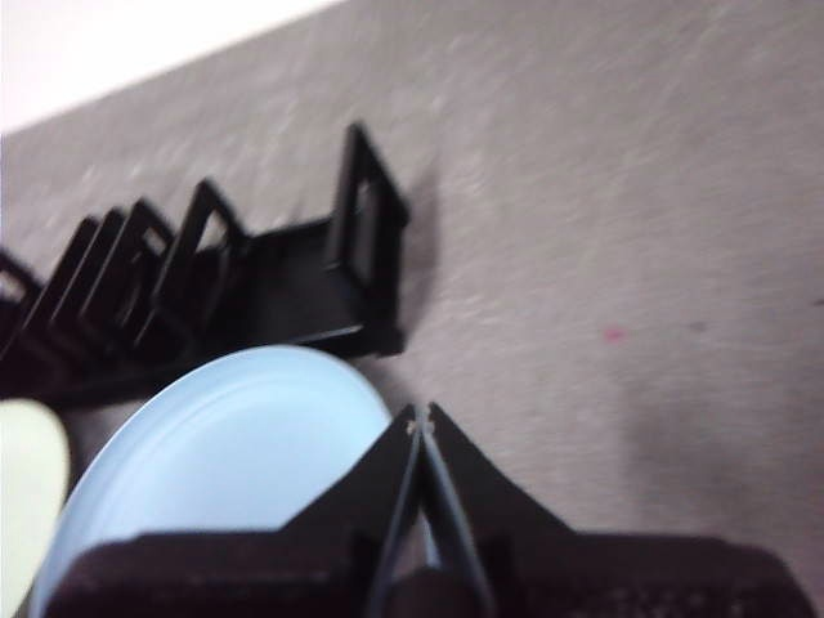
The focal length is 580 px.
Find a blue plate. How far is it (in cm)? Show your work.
Location: (252, 434)
Endpoints: (61, 514), (376, 395)
Apparent size = sqrt((376 - 61)^2 + (514 - 395)^2) = 337 px
Actual size ≈ 18.0 cm
Distance = focal length * actual size / apparent size = 580 * 18.0 / 337 = 31.0 cm
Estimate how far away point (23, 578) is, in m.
0.32
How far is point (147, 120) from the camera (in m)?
0.66
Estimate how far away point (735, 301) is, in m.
0.27
